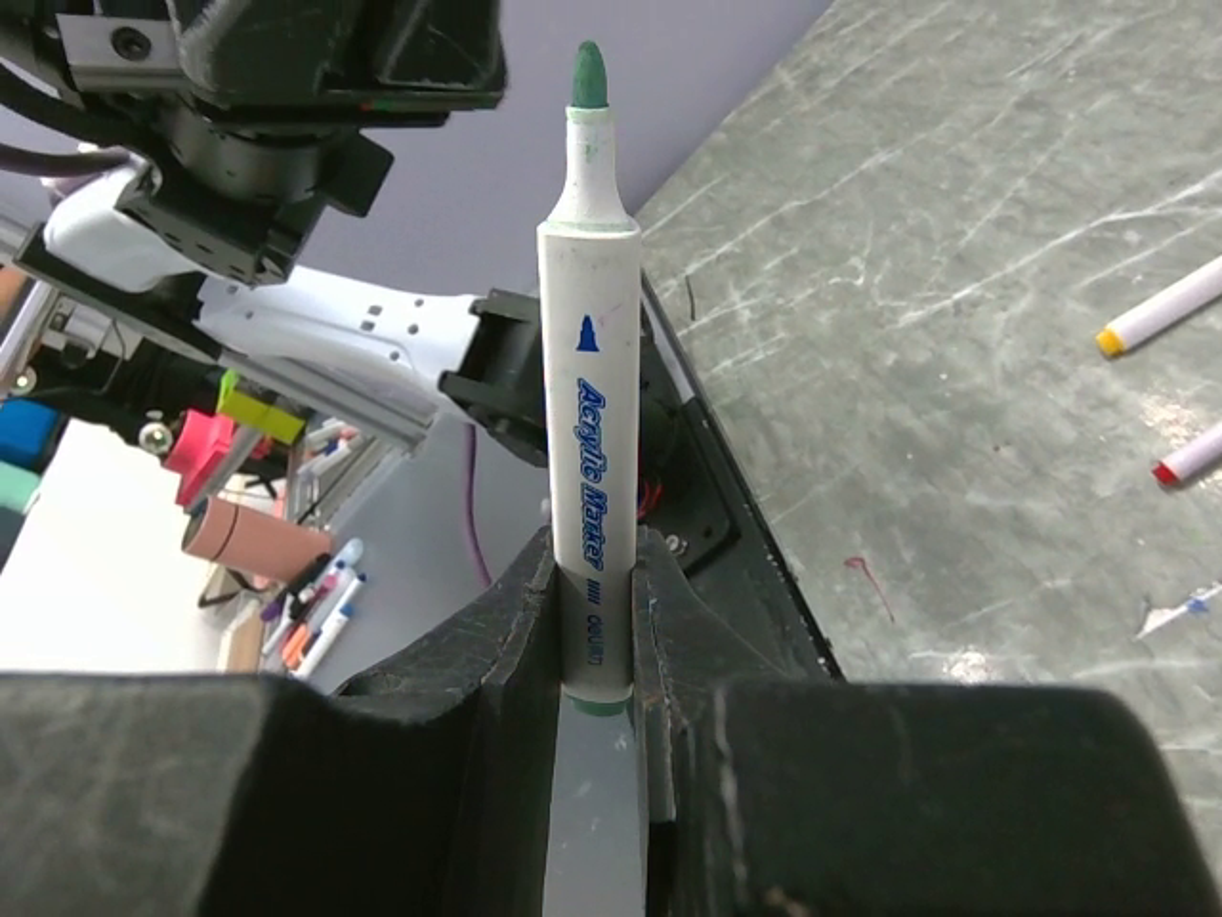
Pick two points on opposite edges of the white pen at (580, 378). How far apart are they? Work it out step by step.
Real span: about 1.3 cm
Edge pixels: (545, 378), (638, 378)
Span in the image = 638 - 545 = 93 px
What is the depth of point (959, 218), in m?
0.408
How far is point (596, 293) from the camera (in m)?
0.099
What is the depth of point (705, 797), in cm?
3.6
